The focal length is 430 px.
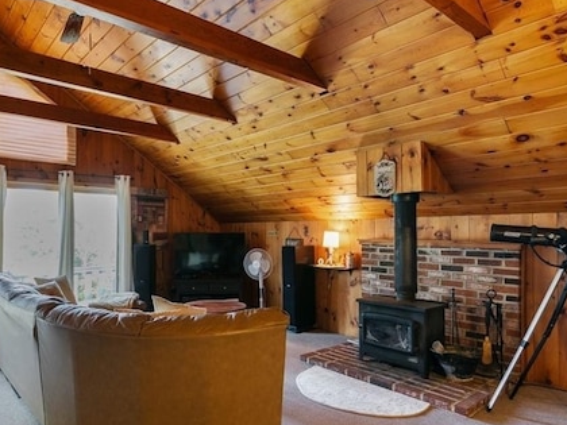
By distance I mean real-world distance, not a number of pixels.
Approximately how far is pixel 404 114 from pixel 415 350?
74.6 inches

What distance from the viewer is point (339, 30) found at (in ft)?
9.92

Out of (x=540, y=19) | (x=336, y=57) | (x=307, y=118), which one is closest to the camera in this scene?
(x=540, y=19)

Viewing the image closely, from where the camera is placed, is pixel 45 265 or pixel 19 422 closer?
pixel 19 422

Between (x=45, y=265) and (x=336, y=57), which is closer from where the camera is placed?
(x=336, y=57)

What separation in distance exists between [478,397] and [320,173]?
8.08 ft

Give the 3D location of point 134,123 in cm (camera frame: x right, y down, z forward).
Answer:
(-173, -103, 483)

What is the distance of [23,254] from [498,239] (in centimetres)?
513

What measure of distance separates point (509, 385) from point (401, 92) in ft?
8.20

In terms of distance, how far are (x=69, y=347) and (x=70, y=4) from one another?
5.82 ft

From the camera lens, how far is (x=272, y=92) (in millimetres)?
3849

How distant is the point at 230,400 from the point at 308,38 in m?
2.45

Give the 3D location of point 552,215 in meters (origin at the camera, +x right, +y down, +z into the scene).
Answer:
(2.18, 0.03, 3.88)

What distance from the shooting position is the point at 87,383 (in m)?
2.11

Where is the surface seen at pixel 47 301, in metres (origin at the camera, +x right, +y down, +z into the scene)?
(-1.43, 0.54, 2.44)

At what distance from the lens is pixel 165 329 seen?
81.2 inches

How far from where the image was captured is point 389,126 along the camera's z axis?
3662 millimetres

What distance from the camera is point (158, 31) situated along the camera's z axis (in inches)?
95.9

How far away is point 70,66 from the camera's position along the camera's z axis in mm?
3361

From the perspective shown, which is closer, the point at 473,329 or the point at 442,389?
the point at 442,389

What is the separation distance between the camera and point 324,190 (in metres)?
4.98

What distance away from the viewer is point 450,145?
3614mm

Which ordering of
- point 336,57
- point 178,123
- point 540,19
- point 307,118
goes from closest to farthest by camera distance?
point 540,19, point 336,57, point 307,118, point 178,123
